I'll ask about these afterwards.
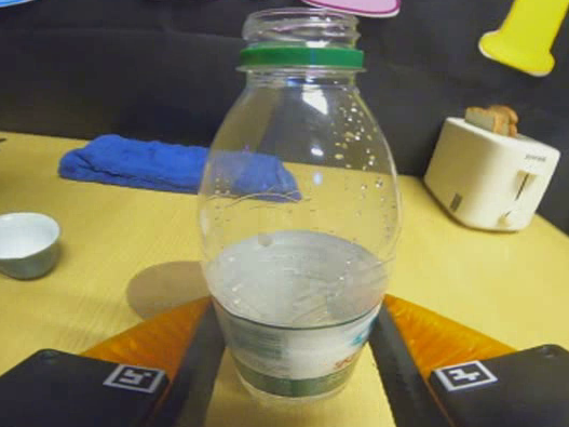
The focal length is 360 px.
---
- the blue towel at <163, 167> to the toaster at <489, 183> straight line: 18.5 inches.
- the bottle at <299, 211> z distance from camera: 3.6 inches.
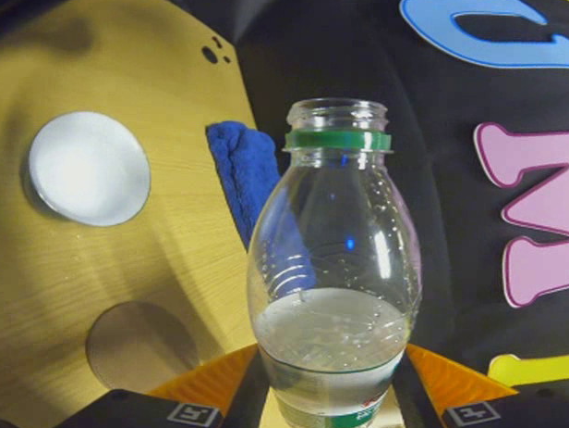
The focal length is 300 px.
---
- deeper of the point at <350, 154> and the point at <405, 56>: The point at <405, 56>.
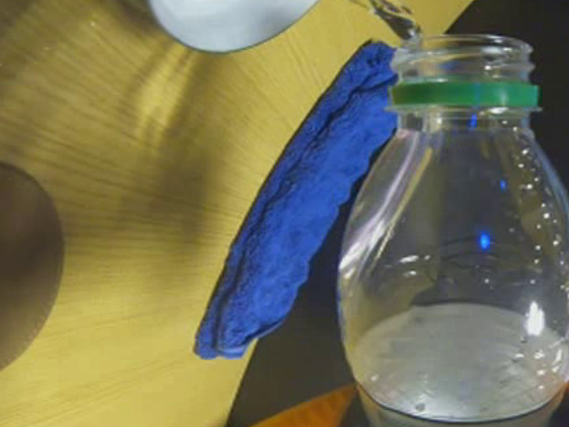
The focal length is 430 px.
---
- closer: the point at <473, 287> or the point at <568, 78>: The point at <473, 287>.
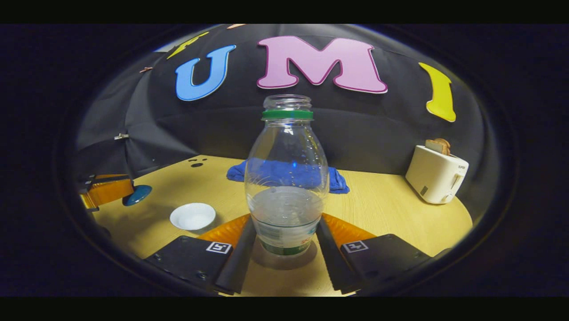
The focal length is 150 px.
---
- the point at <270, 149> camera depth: 3.5 inches.
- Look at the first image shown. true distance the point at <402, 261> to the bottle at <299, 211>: 12.2 inches.
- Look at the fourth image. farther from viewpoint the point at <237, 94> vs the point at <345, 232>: The point at <237, 94>.
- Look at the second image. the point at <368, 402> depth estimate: 3.9 inches.
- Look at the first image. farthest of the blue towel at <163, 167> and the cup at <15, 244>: The blue towel.
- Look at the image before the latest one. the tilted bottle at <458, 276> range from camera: 3.1 inches.
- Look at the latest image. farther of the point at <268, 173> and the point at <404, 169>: The point at <404, 169>.
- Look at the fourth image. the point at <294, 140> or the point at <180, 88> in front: The point at <294, 140>.
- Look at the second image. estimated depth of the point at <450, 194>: 16.1 inches.
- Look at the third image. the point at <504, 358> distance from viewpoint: 3.0 inches.
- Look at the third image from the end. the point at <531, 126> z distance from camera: 12.4 inches.
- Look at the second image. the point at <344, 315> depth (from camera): 3.4 inches.
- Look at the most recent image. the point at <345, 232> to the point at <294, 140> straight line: 3.6 inches.
